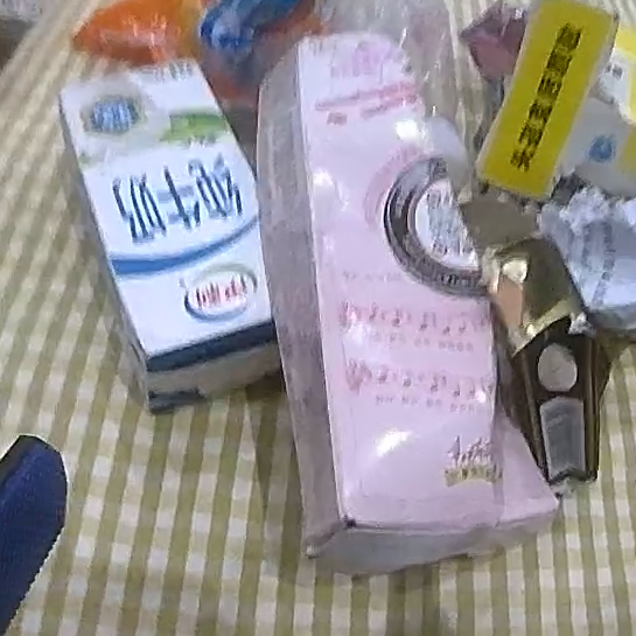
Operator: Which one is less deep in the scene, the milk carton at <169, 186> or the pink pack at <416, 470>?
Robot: The pink pack
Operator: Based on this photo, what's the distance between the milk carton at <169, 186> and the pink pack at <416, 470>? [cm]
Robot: 11.2 centimeters
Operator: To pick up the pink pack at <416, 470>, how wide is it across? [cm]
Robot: 5.3 centimeters
